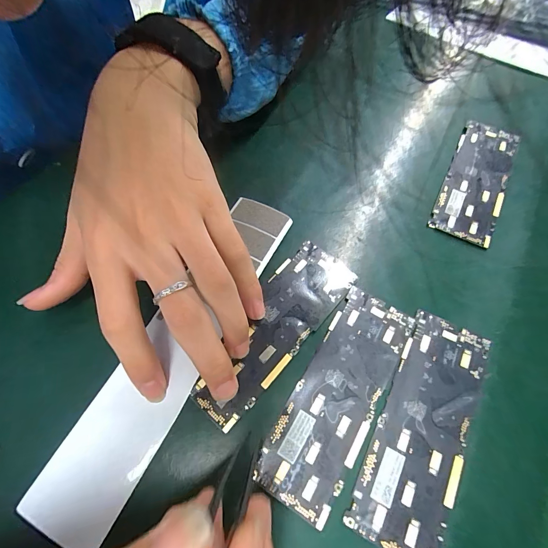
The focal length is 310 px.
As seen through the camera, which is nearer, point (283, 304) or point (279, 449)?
point (279, 449)

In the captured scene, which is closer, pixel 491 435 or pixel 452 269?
pixel 491 435

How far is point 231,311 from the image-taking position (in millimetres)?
164

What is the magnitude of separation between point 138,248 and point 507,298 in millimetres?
226

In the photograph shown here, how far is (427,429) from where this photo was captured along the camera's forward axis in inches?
6.60

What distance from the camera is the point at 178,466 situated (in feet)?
0.53

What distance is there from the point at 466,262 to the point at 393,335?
8.0cm

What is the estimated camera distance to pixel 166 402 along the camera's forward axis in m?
0.17

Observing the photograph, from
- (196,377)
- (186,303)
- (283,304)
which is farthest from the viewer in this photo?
(283,304)

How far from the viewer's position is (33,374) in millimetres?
178

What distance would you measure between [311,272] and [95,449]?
159 mm

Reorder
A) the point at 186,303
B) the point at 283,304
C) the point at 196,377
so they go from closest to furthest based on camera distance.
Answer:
the point at 186,303
the point at 196,377
the point at 283,304

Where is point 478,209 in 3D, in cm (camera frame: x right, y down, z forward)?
(15.5, -4.9, 23.2)

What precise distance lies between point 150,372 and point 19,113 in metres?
0.21

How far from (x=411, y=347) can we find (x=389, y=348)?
0.01 metres

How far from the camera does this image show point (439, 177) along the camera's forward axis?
0.25 metres

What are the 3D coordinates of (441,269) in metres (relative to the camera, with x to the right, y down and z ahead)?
(0.116, -0.003, 0.213)

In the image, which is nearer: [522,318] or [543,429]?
[543,429]

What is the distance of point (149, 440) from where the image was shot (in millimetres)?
165

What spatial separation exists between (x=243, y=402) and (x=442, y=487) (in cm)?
11.1

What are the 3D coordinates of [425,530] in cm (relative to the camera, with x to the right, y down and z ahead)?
(7.3, 12.4, 14.8)

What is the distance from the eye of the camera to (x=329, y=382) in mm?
178

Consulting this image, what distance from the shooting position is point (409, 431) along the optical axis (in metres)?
0.17
